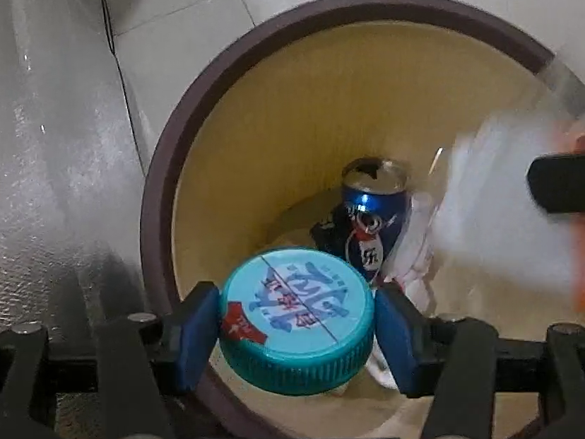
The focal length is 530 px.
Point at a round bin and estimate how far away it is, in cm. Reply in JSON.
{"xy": [156, 194], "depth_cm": 23.3}
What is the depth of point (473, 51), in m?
0.287
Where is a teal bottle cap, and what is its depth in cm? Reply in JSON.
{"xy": [298, 311], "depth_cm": 13.7}
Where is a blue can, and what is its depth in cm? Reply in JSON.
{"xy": [371, 215], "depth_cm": 41.8}
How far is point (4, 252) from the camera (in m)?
0.265
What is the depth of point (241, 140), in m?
0.296
